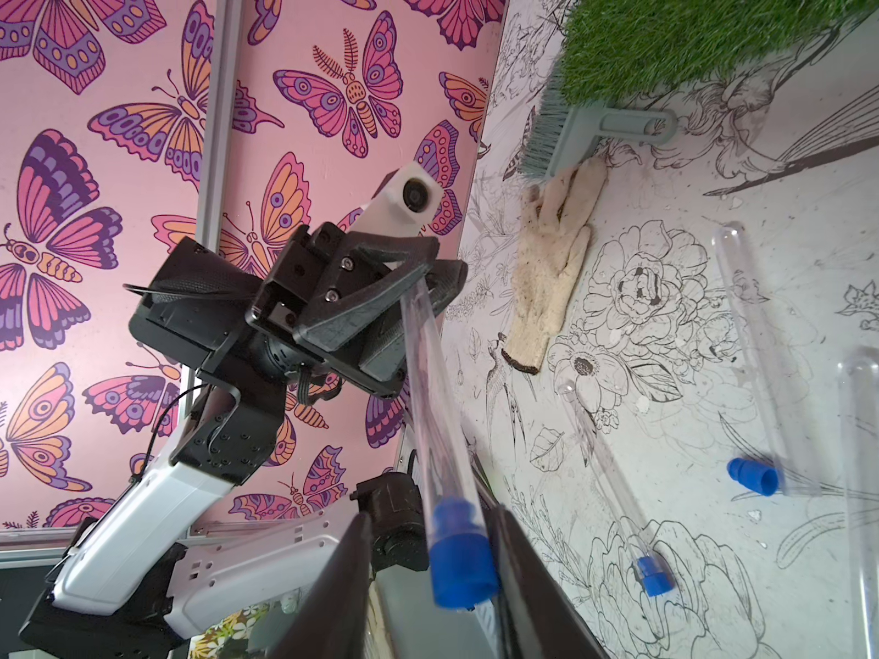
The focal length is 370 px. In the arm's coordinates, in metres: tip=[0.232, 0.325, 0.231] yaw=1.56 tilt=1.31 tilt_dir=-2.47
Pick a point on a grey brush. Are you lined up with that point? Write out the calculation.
Grey brush: at (587, 135)
Where the gripper would land, going straight down: (867, 515)
Error right in the image ≈ -0.097 m
Error up in the image ≈ 0.311 m
Image right, in the arm's axes = (cos(yaw), sin(yaw)) = (cos(1.56), sin(1.56)) = (0.011, 1.000)
Image up, in the arm's axes = (-sin(yaw), cos(yaw)) = (-1.000, 0.011)
Move = error right × image right + error up × image up = -0.097 × (0.011, 1.000) + 0.311 × (-1.000, 0.011) = (-0.312, -0.094) m
New position = tip + move = (0.232, 0.325) + (-0.312, -0.094) = (-0.080, 0.231) m
Distance to move = √((-0.312)² + (-0.094)²) = 0.326 m
Lined up (within 0.02 m)? 0.326 ≥ 0.02, so no
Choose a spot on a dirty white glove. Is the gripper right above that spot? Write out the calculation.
Dirty white glove: at (555, 273)
Where the gripper would land, going straight down: (867, 515)
Error right in the image ≈ -0.160 m
Error up in the image ≈ 0.197 m
Image right, in the arm's axes = (cos(yaw), sin(yaw)) = (cos(1.56), sin(1.56)) = (0.011, 1.000)
Image up, in the arm's axes = (-sin(yaw), cos(yaw)) = (-1.000, 0.011)
Move = error right × image right + error up × image up = -0.160 × (0.011, 1.000) + 0.197 × (-1.000, 0.011) = (-0.199, -0.158) m
New position = tip + move = (0.232, 0.325) + (-0.199, -0.158) = (0.033, 0.167) m
Distance to move = √((-0.199)² + (-0.158)²) = 0.254 m
Lined up (within 0.02 m)? 0.254 ≥ 0.02, so no
